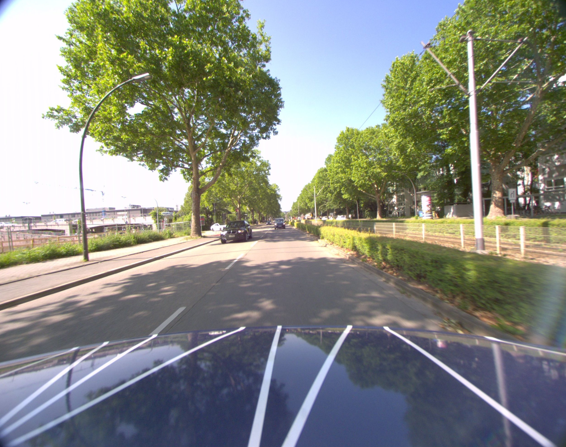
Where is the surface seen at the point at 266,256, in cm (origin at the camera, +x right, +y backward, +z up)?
(-74, -958, -152)

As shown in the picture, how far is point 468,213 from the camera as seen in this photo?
2994 cm

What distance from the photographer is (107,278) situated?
715 centimetres

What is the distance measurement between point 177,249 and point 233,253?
17.7ft

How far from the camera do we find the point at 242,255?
32.9ft

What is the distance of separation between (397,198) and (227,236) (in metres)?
53.5

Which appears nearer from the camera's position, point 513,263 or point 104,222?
point 513,263

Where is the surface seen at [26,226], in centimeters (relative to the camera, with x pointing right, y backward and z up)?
(-5038, -4012, -51)

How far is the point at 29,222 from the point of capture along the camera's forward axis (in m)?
40.1

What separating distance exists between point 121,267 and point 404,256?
10.2 metres

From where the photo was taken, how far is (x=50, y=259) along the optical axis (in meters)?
10.5

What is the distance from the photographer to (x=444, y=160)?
30.6 meters

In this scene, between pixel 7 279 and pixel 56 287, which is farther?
pixel 7 279

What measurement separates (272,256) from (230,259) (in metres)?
1.91

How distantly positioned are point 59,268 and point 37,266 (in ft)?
6.80

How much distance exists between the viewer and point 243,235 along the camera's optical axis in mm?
15546

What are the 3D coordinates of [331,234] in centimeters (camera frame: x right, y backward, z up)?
(260, -1120, -60)

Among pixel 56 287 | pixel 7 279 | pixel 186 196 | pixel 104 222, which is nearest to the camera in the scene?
pixel 56 287

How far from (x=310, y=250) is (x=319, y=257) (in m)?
2.01

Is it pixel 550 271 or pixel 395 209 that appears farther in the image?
pixel 395 209

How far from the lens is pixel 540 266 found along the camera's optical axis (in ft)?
18.5

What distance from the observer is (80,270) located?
8205 mm

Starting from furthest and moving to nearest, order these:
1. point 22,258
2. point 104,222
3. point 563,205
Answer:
point 104,222, point 563,205, point 22,258
